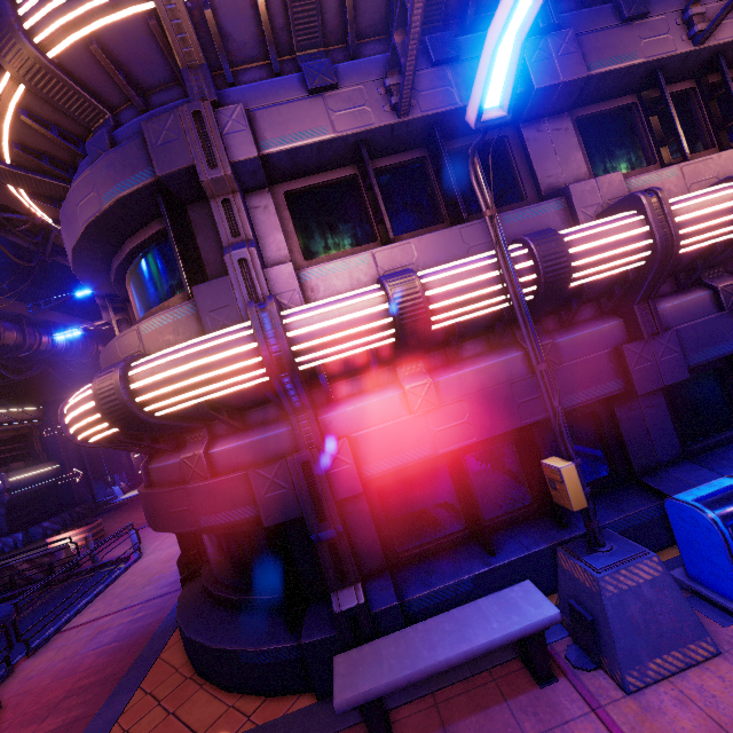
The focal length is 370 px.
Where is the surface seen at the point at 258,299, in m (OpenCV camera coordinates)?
(-1.39, -0.86, 4.71)

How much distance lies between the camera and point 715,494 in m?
4.29

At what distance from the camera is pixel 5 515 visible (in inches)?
945

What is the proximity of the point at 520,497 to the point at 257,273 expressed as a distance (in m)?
5.22

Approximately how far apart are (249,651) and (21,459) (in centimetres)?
3231

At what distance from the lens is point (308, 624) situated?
480cm

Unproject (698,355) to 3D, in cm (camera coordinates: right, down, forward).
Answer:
(498, -16, 551)

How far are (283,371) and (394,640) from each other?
3293mm

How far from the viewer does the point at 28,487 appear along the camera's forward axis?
2573cm

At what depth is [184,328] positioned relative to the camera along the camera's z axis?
490cm

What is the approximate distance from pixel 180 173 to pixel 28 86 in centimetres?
230

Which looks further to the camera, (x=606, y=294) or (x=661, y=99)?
(x=661, y=99)

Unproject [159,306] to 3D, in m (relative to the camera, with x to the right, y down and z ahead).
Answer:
(-3.21, -0.93, 5.69)

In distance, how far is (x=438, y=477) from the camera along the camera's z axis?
577 cm

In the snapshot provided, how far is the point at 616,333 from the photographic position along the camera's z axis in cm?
539

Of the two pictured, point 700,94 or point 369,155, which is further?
point 700,94

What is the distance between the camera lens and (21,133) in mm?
5453

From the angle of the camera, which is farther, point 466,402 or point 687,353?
point 687,353

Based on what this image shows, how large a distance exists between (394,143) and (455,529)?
6.05m

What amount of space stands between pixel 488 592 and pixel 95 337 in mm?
31273

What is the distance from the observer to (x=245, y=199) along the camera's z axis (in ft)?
17.8

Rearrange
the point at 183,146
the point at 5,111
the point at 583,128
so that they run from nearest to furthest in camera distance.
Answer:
the point at 183,146 → the point at 5,111 → the point at 583,128

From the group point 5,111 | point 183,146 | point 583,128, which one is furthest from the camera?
point 583,128
